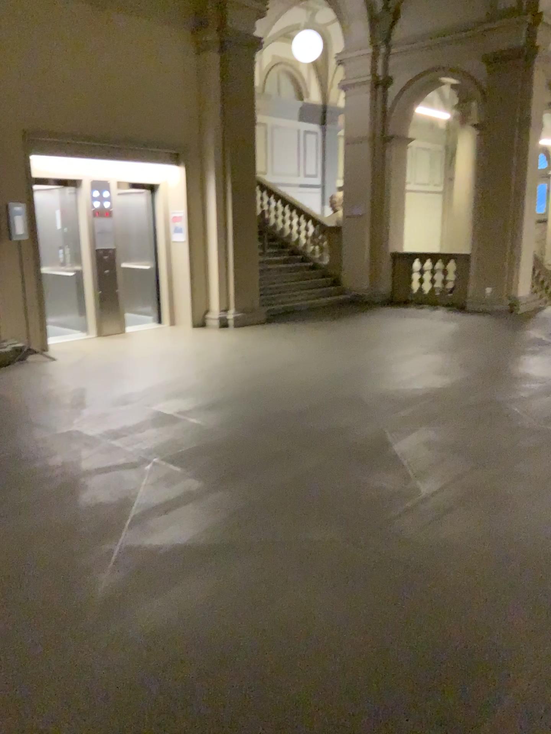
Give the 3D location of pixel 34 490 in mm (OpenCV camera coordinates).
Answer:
(-1436, 787, 3668)

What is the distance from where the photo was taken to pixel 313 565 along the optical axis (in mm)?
2861

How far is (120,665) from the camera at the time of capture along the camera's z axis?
2.20 metres

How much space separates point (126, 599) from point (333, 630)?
2.88 ft

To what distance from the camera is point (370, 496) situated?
3564 mm

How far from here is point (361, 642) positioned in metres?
2.32

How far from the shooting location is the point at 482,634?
7.70ft

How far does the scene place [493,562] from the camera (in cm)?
285

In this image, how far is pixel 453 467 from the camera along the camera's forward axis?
3957 mm

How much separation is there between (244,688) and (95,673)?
534mm

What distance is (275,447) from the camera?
4.36 m

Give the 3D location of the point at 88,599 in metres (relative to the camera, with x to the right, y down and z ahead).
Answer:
(-0.78, 1.02, 2.59)

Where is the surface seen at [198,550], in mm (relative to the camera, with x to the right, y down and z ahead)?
(-372, 935, 2988)

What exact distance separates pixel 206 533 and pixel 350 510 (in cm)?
81

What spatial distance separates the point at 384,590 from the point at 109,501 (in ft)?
5.49

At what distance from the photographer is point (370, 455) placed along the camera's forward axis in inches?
164
